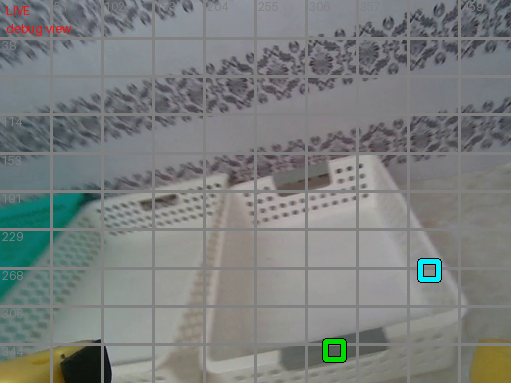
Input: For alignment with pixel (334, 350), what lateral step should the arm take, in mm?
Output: 34 millimetres to the right
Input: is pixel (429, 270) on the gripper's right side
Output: yes
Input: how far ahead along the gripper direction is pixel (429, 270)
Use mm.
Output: 212 millimetres
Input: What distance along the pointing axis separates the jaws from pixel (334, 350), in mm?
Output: 131 millimetres
